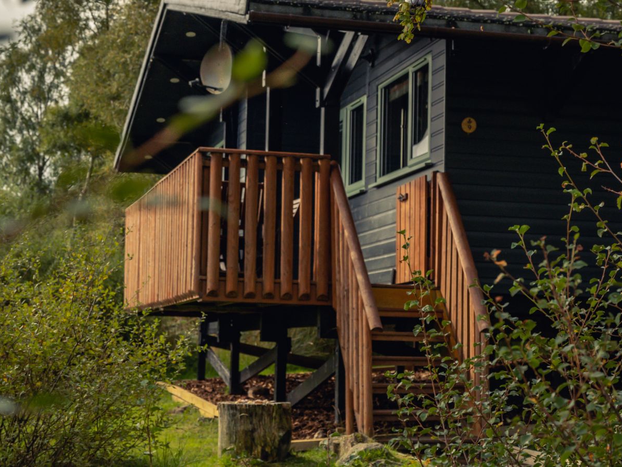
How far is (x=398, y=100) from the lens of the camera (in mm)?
10228

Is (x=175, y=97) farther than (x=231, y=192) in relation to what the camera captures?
Yes

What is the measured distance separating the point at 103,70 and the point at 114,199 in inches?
1023

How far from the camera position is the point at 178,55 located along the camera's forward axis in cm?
1185

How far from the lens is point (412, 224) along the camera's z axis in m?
9.18

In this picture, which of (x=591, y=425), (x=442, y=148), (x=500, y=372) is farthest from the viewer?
(x=442, y=148)

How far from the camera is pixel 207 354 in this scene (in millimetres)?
13143

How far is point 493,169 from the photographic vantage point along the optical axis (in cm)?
904

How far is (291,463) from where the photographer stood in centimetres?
724

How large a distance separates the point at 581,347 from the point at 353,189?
8286 millimetres

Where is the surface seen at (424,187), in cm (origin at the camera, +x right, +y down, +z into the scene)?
(110, -45, 894)

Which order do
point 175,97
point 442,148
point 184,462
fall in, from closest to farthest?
point 184,462 < point 442,148 < point 175,97

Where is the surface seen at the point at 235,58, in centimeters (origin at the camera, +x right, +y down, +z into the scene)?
(-8, -19, 100)

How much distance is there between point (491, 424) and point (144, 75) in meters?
10.1

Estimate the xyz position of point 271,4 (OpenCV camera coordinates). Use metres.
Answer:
(-0.34, -2.00, 8.07)

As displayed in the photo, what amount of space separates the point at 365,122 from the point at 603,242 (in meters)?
3.20

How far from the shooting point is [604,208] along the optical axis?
9.29 m

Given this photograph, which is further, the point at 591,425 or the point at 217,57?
the point at 217,57

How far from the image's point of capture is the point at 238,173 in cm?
829

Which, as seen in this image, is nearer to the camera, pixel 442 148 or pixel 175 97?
pixel 442 148

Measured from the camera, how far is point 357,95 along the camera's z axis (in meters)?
11.4

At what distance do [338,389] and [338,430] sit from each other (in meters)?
0.43

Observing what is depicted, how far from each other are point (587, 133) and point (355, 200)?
3104 mm
